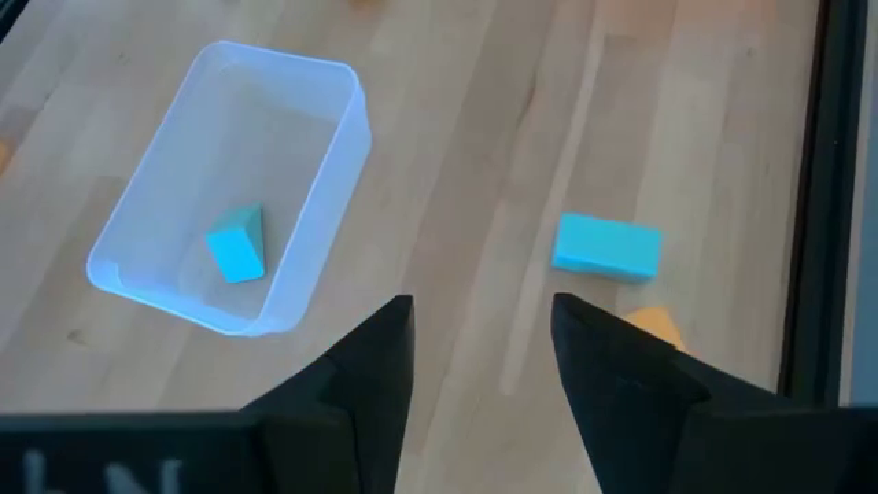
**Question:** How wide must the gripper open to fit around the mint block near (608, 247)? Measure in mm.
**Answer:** 34 millimeters

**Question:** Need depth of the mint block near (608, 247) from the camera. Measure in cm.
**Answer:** The camera is 27.9 centimeters from the mint block near (608, 247).

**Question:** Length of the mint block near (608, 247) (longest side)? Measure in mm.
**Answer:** around 64 millimeters

